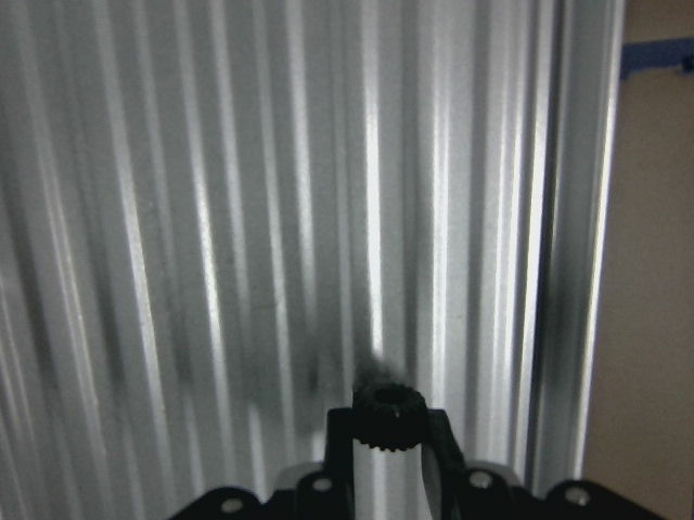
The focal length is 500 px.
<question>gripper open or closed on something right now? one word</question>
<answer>Closed</answer>
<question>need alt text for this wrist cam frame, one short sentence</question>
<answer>A black gripper holds a small black toothed gear over a ribbed silver metal surface.</answer>
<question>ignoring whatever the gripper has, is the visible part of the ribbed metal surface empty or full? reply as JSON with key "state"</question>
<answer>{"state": "empty"}</answer>
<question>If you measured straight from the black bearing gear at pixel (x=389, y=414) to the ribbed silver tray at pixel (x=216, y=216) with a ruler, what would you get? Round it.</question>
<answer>Close to 3 in.</answer>
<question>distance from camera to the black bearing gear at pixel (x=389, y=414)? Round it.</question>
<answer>Roughly 6 in from the viewpoint.</answer>
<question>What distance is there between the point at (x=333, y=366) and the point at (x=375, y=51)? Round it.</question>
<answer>Looks like 4 in.</answer>
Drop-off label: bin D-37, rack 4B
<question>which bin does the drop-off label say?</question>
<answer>Bin D-37</answer>
